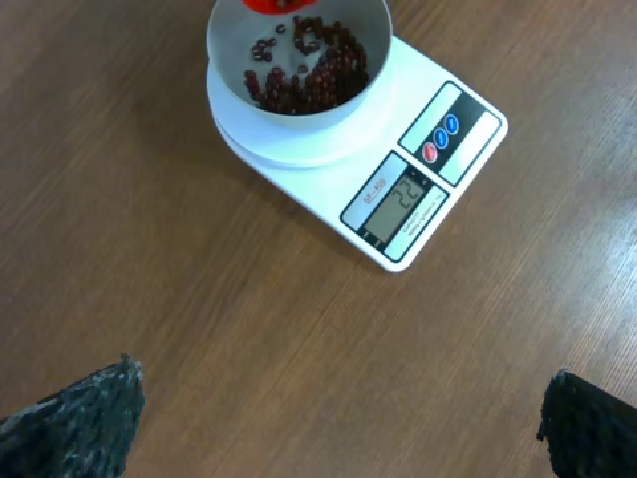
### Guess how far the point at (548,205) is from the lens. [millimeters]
326 millimeters.

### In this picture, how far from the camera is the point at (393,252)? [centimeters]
31.3 centimeters.

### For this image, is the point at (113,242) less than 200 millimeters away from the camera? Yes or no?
No.

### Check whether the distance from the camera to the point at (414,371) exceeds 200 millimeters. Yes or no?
Yes.

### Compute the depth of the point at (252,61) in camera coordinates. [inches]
12.8 inches.

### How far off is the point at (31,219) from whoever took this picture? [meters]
0.366 meters.

